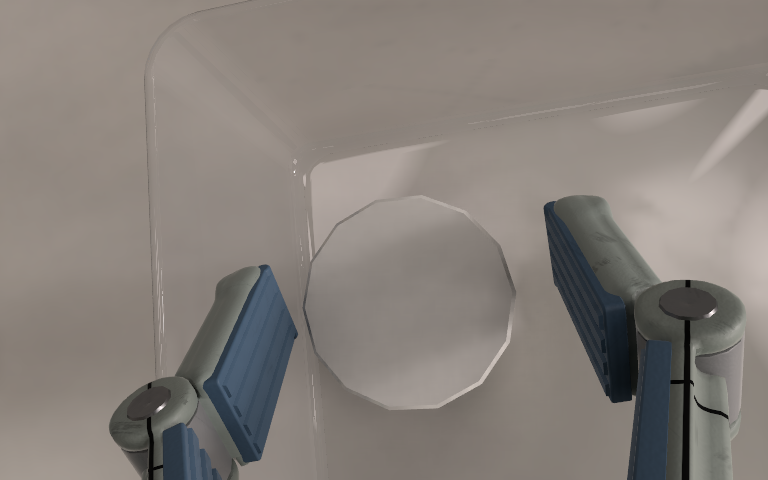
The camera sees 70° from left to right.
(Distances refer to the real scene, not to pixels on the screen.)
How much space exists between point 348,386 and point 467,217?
0.168 ft

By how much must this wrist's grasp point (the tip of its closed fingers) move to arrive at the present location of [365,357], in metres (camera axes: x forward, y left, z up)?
(0.008, 0.011, -0.017)

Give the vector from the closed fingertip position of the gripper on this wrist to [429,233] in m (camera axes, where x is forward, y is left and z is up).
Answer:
(0.010, -0.005, 0.014)

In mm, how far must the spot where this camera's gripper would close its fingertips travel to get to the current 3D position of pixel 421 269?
11

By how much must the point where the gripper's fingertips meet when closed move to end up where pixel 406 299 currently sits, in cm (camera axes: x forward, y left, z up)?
(0.9, 0.1, -0.2)

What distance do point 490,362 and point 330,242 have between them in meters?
0.050

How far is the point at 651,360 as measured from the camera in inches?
2.99

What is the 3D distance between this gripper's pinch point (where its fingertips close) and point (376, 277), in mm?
14

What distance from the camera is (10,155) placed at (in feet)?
0.784

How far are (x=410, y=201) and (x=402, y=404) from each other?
50 mm

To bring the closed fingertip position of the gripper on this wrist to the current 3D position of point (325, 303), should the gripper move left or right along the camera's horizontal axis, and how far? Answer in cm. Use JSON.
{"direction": "left", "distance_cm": 2.1}

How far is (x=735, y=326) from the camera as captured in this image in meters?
0.077

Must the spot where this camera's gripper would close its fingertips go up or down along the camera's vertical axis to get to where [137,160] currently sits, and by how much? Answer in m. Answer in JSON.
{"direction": "up", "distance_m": 0.046}

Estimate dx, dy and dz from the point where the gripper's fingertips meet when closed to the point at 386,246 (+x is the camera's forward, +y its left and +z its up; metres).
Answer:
(0.011, 0.006, 0.011)

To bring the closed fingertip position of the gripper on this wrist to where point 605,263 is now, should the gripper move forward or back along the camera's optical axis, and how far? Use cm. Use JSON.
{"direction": "back", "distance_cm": 2.9}

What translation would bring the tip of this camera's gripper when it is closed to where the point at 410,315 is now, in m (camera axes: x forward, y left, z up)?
(0.008, 0.000, -0.006)

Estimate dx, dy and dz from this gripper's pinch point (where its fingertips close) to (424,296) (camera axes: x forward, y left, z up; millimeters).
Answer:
(8, -3, -1)

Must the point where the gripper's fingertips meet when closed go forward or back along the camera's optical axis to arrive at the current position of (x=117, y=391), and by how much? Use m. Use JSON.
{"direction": "forward", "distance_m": 0.088}

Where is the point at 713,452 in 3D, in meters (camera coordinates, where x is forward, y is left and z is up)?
(0.068, -0.041, -0.027)

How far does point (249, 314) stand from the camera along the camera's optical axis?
118mm
